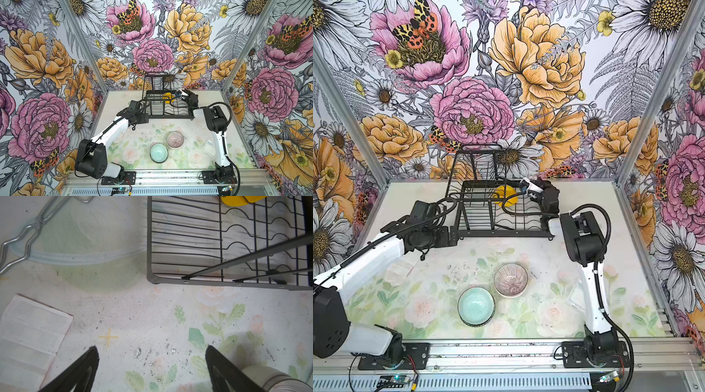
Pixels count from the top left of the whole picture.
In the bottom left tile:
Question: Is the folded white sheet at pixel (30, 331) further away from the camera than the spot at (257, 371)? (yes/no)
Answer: No

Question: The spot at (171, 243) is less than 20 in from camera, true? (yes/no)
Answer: Yes

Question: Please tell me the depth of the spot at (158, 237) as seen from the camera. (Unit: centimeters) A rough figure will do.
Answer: I'd estimate 22 cm.

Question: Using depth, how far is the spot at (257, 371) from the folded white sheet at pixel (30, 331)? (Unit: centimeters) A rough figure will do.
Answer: Straight line: 39 cm.

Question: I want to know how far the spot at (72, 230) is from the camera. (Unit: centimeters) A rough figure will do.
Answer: That's 19 cm.

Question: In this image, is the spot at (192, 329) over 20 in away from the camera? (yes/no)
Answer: No

